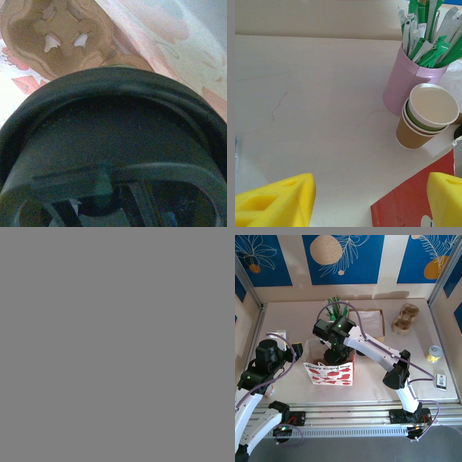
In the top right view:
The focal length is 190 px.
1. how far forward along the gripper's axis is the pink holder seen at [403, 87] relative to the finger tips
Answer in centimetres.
About 30 centimetres.
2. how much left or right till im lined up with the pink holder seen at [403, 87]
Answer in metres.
Right: 0.07 metres.
